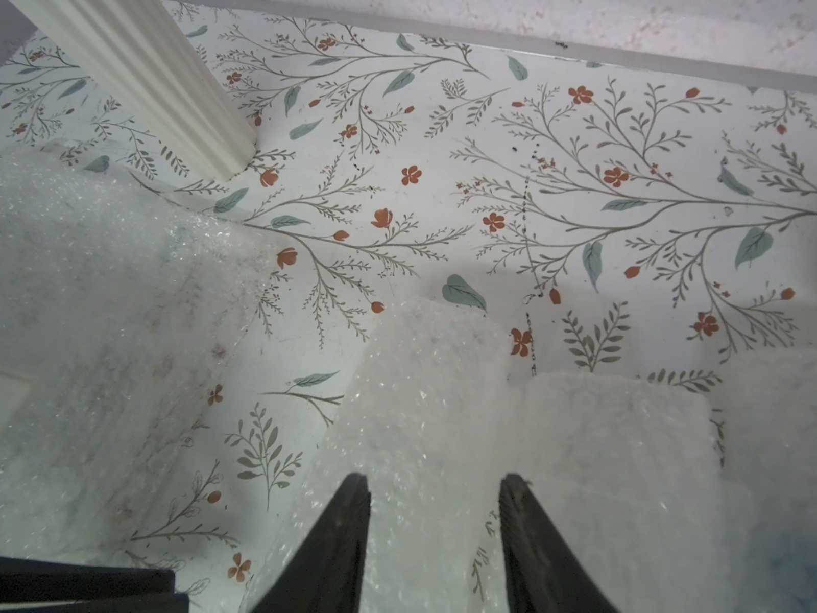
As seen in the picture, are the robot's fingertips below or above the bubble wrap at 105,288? below
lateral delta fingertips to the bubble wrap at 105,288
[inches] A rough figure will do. 10 in to the left
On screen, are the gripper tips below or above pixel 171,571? above
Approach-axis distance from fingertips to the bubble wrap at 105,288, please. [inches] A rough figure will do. 7 in
